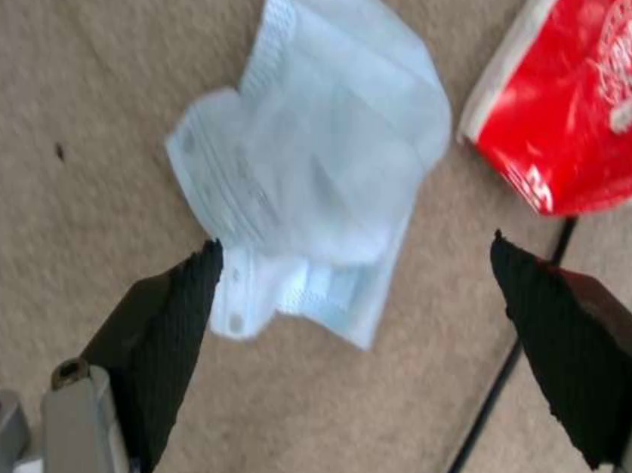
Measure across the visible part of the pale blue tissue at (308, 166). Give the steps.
True size ≈ 10.7 cm
Edges: (182, 117), (413, 208)
Size in the image = sqrt((413 - 182)^2 + (208 - 117)^2) = 248 px
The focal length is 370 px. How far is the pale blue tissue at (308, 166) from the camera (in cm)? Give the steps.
Depth = focal length * true size / size in the image = 370 * 10.7 / 248 = 16.0 cm
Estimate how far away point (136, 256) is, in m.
0.136
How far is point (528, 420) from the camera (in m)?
0.263
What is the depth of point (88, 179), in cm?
12.5
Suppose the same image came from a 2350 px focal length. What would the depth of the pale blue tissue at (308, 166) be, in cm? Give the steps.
Depth = focal length * true size / size in the image = 2350 * 10.7 / 248 = 101.4 cm
